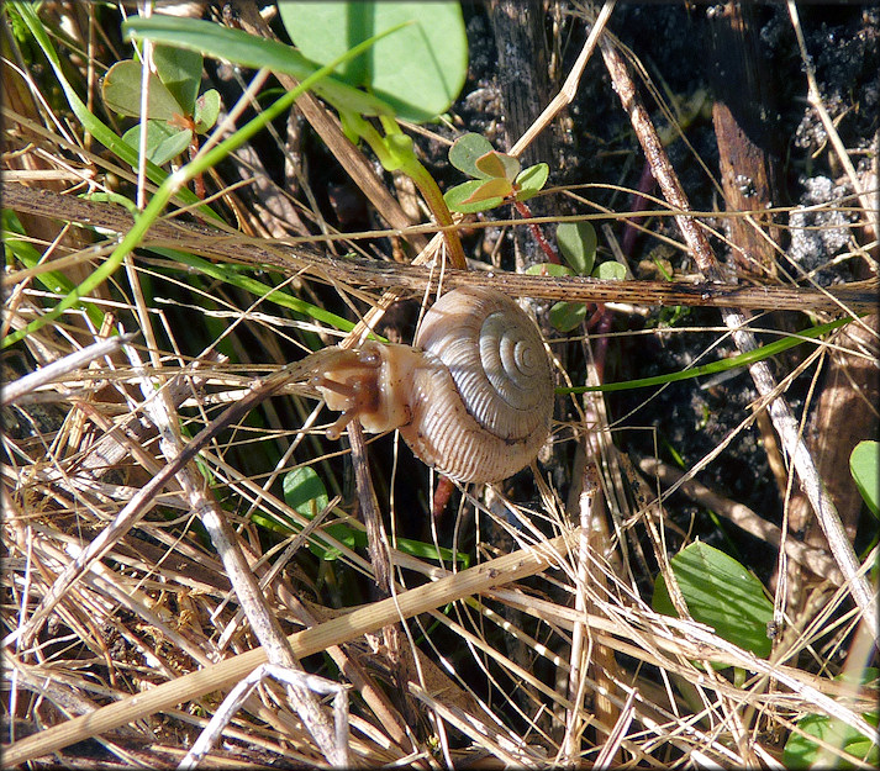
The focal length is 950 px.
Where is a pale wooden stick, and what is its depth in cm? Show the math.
Position in the image: (300, 647)
Endpoints: (4, 755), (576, 538)
Size in pixels = √((576 − 4)² + (755 − 538)²) = 612 px
True size ≈ 3.7 cm
Distance = focal length × true size ÷ size in pixels = 950 × 3.7 ÷ 612 = 5.7 cm
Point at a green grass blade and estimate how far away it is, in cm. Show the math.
Position in the image: (716, 365)
Endpoints: (558, 392), (849, 321)
Size in pixels = √((849 − 558)² + (392 − 321)²) = 300 px
True size ≈ 2.0 cm
Distance = focal length × true size ÷ size in pixels = 950 × 2.0 ÷ 300 = 6.3 cm
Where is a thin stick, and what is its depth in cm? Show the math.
Position in the image: (427, 276)
Endpoints: (8, 202), (871, 307)
Size in pixels = √((871 − 8)² + (307 − 202)²) = 869 px
True size ≈ 5.7 cm
Distance = focal length × true size ÷ size in pixels = 950 × 5.7 ÷ 869 = 6.2 cm
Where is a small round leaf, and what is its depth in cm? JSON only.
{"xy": [131, 93], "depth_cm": 6.0}
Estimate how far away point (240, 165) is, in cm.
7.3
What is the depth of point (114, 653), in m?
0.060
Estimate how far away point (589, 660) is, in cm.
6.2
